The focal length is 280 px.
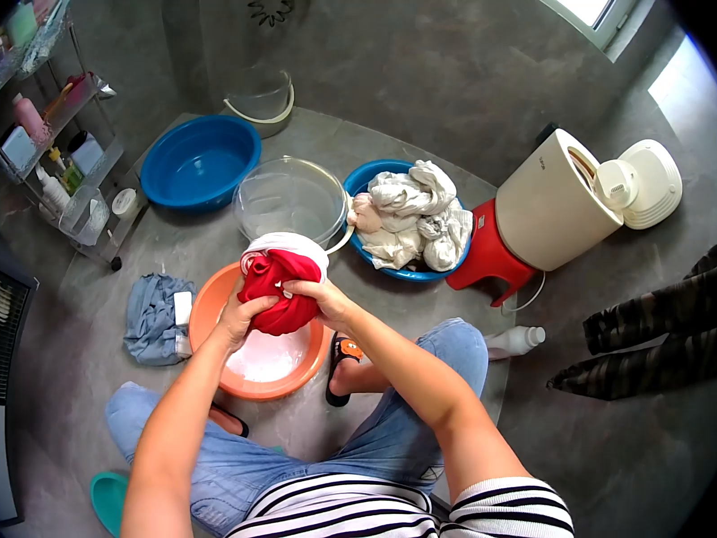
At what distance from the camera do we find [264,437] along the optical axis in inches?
26.07

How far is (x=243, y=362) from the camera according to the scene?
73.5 centimetres

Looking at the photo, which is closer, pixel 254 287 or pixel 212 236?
pixel 254 287

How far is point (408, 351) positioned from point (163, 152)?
41.37 inches

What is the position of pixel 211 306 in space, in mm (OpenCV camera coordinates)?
(-384, 97, 646)

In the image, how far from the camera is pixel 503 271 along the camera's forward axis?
0.828 meters

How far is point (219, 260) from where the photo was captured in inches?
32.85

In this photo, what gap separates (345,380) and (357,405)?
15.8cm

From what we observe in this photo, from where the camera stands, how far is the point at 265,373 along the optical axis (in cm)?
71.8

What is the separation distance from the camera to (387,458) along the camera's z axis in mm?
372

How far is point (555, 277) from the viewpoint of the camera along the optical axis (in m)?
0.847

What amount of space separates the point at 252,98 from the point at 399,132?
0.700 m

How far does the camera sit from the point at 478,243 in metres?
0.866

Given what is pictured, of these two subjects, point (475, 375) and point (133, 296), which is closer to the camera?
point (475, 375)

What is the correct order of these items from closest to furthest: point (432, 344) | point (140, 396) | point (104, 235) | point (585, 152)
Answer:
point (140, 396) → point (432, 344) → point (585, 152) → point (104, 235)

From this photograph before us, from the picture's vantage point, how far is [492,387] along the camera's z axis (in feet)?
3.020

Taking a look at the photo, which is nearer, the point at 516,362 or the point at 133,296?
the point at 133,296

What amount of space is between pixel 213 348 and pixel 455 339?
0.374 meters

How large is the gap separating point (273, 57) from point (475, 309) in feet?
4.449

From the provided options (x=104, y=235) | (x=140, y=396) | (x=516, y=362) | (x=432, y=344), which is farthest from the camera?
(x=516, y=362)

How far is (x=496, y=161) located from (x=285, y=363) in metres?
1.247

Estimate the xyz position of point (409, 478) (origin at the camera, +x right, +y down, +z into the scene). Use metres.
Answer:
(0.091, 0.344, 0.355)

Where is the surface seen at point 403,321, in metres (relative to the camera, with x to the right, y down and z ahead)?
(0.146, 0.168, 0.875)
